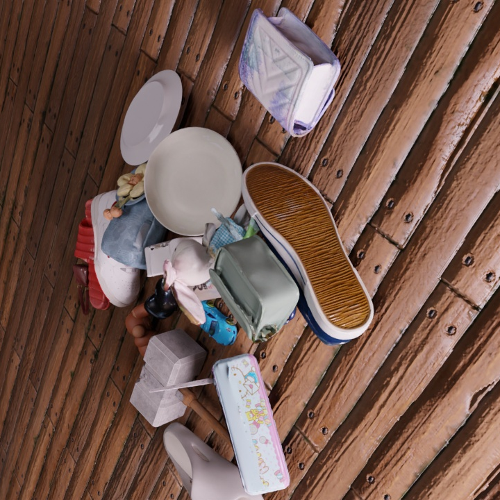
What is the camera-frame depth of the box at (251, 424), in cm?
101.3
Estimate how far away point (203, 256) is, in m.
0.954
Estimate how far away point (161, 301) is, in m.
1.149
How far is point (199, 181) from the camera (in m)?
1.065
